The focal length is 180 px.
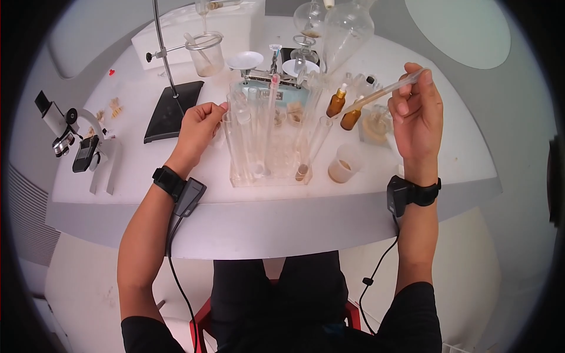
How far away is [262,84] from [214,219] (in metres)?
0.318

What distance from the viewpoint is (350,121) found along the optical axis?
1.254ft

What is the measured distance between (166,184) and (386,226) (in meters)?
0.430

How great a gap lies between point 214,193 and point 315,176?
193mm

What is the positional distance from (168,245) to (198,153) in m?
0.178

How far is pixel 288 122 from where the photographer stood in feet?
1.250

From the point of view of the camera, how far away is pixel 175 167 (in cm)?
26.0

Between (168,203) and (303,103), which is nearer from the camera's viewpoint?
(168,203)

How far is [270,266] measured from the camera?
0.587 m

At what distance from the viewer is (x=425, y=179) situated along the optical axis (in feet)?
0.698

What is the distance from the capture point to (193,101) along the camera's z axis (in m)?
0.394

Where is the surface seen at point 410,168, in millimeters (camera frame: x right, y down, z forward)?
(190, -21, 229)

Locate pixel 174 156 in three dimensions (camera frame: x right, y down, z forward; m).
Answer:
(-0.189, -0.044, 0.263)

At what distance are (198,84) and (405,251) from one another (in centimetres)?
64.7

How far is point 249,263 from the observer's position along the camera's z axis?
0.555m

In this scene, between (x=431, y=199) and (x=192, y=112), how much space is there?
440 mm

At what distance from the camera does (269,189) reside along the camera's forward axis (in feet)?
1.077

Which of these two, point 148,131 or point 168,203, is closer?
point 168,203

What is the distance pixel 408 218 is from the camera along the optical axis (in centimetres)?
27.3

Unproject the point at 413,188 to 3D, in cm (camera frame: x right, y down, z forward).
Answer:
(20.0, 0.9, 23.4)
